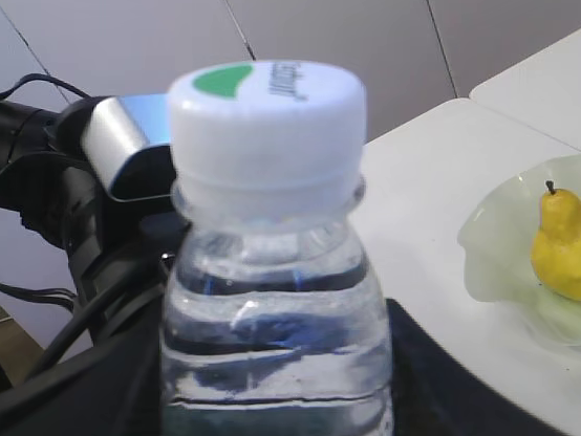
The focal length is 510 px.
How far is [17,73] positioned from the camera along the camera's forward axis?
3.318 ft

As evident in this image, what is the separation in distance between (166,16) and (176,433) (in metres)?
1.062

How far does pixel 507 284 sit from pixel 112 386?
43.0cm

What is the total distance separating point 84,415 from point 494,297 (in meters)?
0.403

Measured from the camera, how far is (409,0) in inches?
45.01

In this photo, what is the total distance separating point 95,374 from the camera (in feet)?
0.275

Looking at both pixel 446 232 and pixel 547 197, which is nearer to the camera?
pixel 547 197

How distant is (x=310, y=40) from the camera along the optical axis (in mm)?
1127

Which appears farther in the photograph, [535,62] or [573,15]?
[573,15]

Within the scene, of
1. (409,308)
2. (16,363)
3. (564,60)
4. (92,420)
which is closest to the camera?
(92,420)

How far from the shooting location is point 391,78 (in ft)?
4.011

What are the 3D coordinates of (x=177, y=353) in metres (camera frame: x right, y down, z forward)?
(-0.020, 0.024, 0.091)

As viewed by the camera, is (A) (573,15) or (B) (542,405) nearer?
(B) (542,405)

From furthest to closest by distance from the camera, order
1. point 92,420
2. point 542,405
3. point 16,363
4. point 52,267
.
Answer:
point 16,363, point 52,267, point 542,405, point 92,420

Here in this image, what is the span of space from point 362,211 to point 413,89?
0.680 m

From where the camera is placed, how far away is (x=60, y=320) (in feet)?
4.166

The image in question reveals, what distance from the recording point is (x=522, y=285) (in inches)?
18.12

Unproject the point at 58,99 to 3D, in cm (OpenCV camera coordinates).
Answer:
(-47.8, -24.5, 104.8)

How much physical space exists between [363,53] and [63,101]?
2.171ft

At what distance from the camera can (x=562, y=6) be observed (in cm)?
124.5

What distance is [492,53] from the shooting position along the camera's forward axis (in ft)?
4.139

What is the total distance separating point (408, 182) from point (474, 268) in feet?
0.845

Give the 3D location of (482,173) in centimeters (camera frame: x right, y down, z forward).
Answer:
(23.2, -5.4, 62.8)
